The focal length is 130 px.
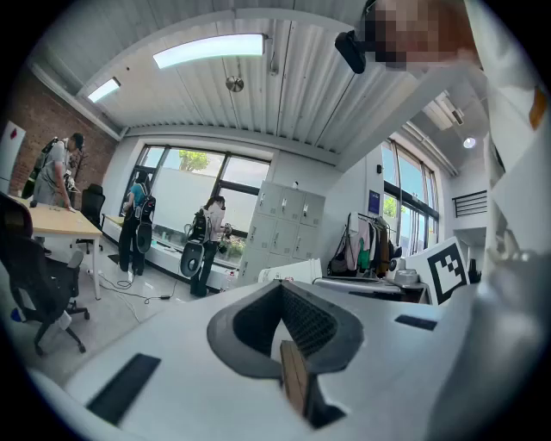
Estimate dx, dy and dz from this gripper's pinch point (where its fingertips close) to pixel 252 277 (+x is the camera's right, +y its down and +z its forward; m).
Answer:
(-0.317, 0.695, 1.427)

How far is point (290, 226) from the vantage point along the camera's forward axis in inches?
65.27

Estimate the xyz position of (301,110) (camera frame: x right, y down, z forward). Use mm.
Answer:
(350, -1543, 1524)

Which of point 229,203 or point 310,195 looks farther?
point 229,203

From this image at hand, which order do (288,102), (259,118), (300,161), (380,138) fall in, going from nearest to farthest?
(380,138) → (288,102) → (259,118) → (300,161)

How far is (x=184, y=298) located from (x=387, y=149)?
5324mm

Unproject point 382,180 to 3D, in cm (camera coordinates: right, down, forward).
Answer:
(235.1, -85.1, 236.9)

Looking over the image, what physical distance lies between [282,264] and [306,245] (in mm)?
394

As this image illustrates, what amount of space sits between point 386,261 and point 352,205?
3.743 feet

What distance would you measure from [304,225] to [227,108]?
2184 millimetres

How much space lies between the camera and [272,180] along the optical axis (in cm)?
217.3

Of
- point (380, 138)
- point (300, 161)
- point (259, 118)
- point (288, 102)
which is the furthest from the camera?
point (300, 161)

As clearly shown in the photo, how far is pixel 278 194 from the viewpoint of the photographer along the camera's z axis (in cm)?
169.3

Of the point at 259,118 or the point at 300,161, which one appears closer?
the point at 259,118

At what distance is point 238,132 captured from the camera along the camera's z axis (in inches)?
82.18

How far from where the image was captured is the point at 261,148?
86.78 inches

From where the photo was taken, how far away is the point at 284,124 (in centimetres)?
185.5

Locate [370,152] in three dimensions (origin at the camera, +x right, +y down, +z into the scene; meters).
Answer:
(2.140, -1.508, 2.414)

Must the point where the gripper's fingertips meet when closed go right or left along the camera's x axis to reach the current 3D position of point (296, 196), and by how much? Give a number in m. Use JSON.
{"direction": "right", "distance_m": 0.251}

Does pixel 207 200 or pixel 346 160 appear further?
pixel 207 200

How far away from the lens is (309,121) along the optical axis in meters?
1.67

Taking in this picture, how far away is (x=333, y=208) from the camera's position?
2199 millimetres

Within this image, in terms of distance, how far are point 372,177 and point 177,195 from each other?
13.517ft

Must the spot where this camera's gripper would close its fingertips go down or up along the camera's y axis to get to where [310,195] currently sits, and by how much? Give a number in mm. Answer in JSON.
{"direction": "up", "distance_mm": 362}

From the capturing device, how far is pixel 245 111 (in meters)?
1.69

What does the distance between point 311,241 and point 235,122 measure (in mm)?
2368

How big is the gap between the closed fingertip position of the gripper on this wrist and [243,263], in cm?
159.2
